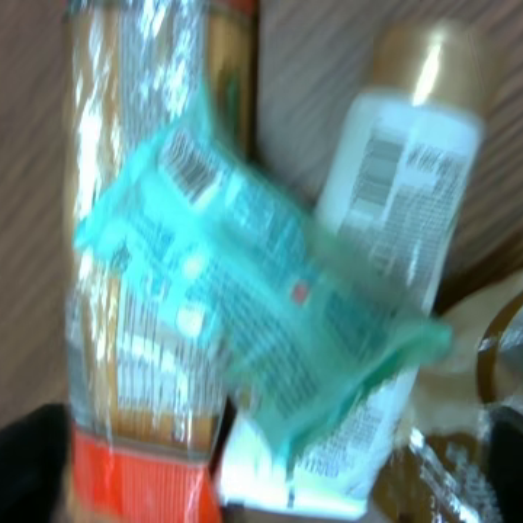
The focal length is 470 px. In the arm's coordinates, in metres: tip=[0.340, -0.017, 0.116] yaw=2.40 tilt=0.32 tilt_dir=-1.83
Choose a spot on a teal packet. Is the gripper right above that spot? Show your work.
Teal packet: pixel (266, 289)
Going straight down, the gripper lands at: (306, 337)
Gap right in the picture ≈ -0.014 m
Gap up in the picture ≈ 0.014 m
Picture right, in the arm's axes = (cos(yaw), sin(yaw)) = (cos(2.40), sin(2.40)) = (-0.737, 0.675)
Picture up, in the arm's axes = (-sin(yaw), cos(yaw)) = (-0.675, -0.737)
Move = gap right · picture right + gap up · picture up = -0.014 · (-0.737, 0.675) + 0.014 · (-0.675, -0.737) = (0.001, -0.020) m
Target = tip + move = (0.340, -0.017) + (0.001, -0.020) = (0.341, -0.037) m
Length of the move = √(0.001² + (-0.020)²) = 0.02002 m
Lined up (within 0.02 m)? 0.02002 ≥ 0.02, so no
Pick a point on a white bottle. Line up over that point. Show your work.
White bottle: pixel (388, 205)
Going straight down, the gripper lands at: (306, 337)
Gap right in the picture ≈ 0.026 m
Gap up in the picture ≈ 0.043 m
Picture right, in the arm's axes = (cos(yaw), sin(yaw)) = (cos(2.40), sin(2.40)) = (-0.737, 0.675)
Picture up, in the arm's axes = (-sin(yaw), cos(yaw)) = (-0.675, -0.737)
Move = gap right · picture right + gap up · picture up = 0.026 · (-0.737, 0.675) + 0.043 · (-0.675, -0.737) = (-0.048, -0.014) m
Target = tip + move = (0.340, -0.017) + (-0.048, -0.014) = (0.292, -0.031) m
Length of the move = √((-0.048)² + (-0.014)²) = 0.050 m
Lined up to begin with (within 0.02 m)? 0.050 ≥ 0.02, so no
